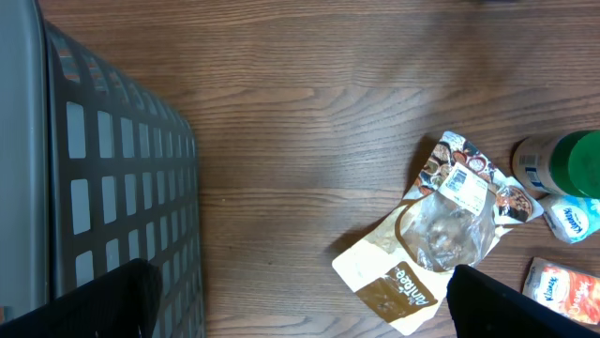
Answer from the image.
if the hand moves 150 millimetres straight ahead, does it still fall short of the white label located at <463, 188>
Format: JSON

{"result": true}

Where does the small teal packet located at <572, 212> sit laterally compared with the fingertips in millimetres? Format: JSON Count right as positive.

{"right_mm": 302}

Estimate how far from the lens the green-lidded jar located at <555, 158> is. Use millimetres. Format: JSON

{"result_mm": 295}

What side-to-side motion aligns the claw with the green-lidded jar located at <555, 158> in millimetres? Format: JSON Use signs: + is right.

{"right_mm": 249}

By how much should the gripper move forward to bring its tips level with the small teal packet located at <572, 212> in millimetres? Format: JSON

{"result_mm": 210}

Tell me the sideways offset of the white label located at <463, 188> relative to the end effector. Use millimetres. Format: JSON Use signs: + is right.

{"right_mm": 172}

